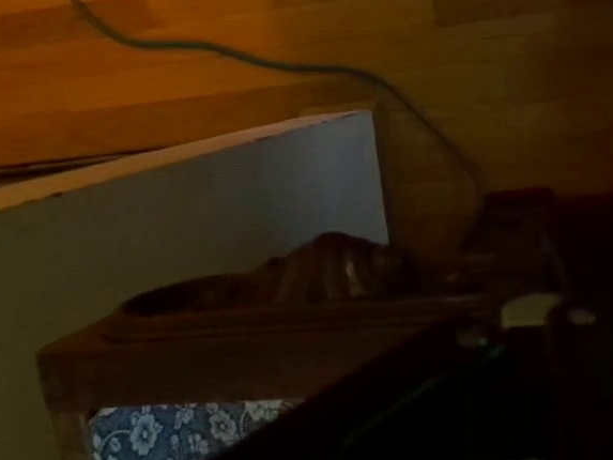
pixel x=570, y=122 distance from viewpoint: 1093 mm
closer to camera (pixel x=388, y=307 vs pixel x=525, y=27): pixel x=388, y=307
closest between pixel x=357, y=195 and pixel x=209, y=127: pixel x=357, y=195
